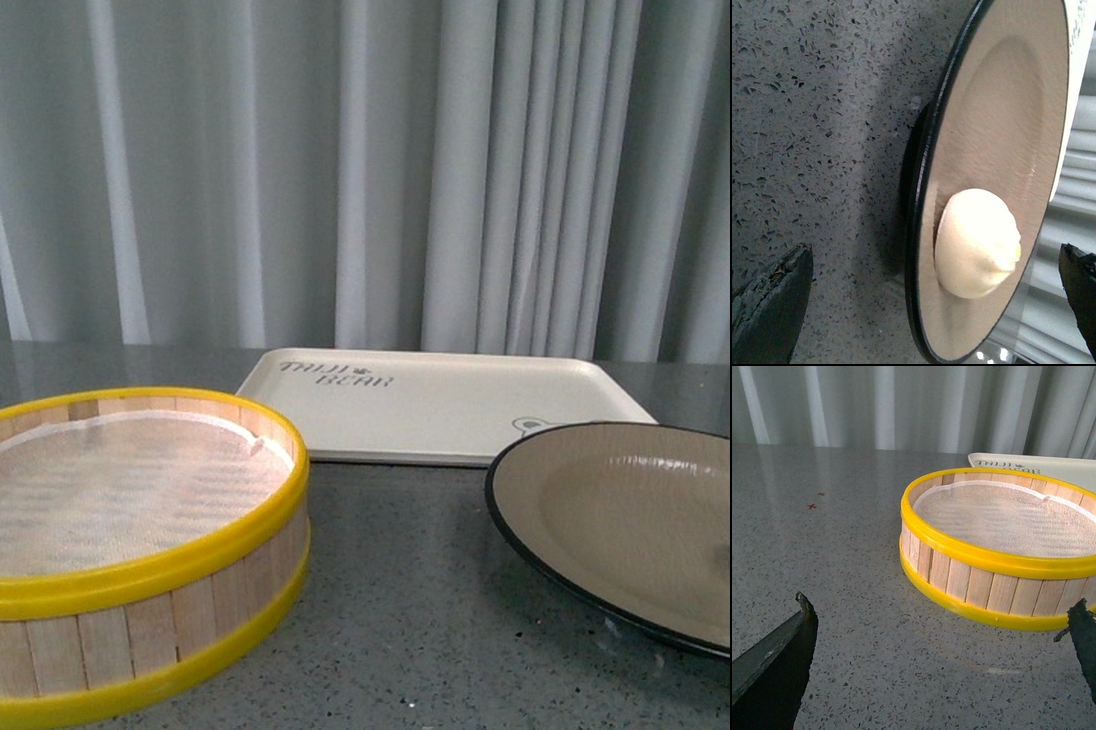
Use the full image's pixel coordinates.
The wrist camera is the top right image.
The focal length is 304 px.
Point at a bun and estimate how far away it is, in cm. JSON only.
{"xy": [978, 242], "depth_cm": 14.0}
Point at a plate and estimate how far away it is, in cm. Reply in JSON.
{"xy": [996, 114], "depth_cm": 20.5}
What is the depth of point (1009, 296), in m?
0.237
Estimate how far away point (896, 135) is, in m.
0.156
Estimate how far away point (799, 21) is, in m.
0.101
